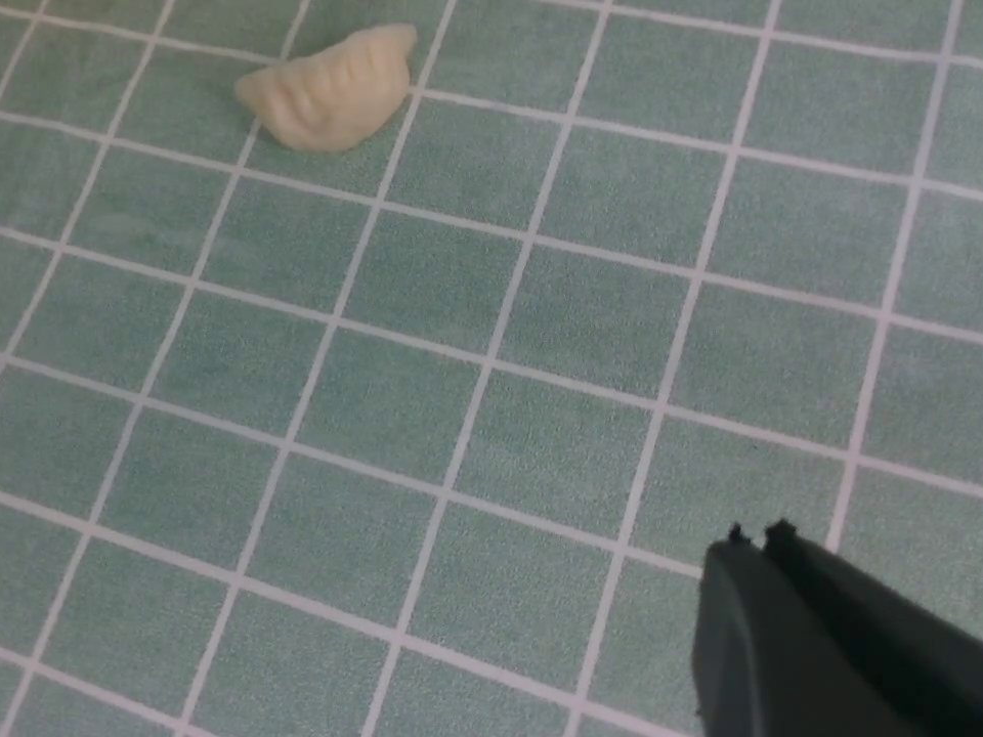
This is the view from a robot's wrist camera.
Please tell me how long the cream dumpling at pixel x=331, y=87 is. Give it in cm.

5.0 cm

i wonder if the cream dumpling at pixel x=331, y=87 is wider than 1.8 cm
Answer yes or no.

yes

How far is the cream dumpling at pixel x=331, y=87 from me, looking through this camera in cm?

27.8 cm

